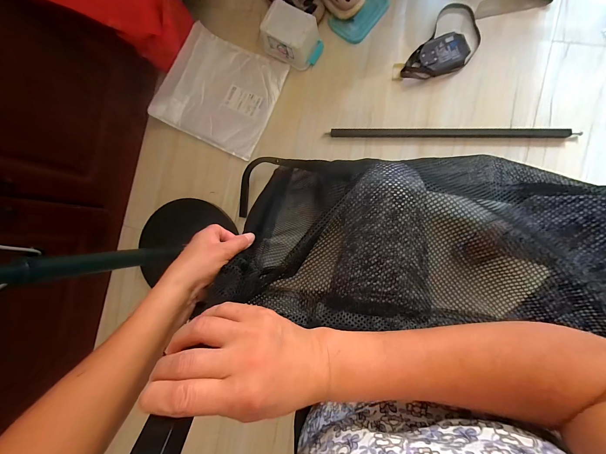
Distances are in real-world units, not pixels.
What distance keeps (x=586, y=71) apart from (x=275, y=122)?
89.4cm

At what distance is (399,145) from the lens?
800 mm

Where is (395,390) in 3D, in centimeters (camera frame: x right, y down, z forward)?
(7.1, 12.6, 20.5)

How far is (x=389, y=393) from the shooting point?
20.5cm

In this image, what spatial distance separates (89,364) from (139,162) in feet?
2.884

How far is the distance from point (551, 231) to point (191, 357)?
42.9cm

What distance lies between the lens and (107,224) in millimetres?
881

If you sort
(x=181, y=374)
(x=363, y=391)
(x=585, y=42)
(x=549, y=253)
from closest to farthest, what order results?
(x=181, y=374) → (x=363, y=391) → (x=549, y=253) → (x=585, y=42)

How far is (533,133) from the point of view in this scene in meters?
0.763

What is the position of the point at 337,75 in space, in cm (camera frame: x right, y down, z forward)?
(10.6, -47.3, 83.0)

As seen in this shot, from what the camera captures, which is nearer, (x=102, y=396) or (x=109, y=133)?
(x=102, y=396)

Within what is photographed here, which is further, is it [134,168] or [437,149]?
[134,168]

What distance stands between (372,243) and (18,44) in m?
0.888

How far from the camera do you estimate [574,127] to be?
73.8cm

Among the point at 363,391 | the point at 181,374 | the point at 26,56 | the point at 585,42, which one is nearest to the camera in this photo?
the point at 181,374

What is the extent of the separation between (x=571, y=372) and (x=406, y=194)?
0.670 ft

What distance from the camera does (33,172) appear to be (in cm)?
66.8

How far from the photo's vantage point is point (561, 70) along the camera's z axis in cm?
75.5

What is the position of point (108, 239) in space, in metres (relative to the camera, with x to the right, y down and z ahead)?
(-0.649, 0.043, 0.889)

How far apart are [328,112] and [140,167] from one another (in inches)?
26.39

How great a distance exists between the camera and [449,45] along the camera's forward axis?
2.552ft

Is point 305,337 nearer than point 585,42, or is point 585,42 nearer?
point 305,337

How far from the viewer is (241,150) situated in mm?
872
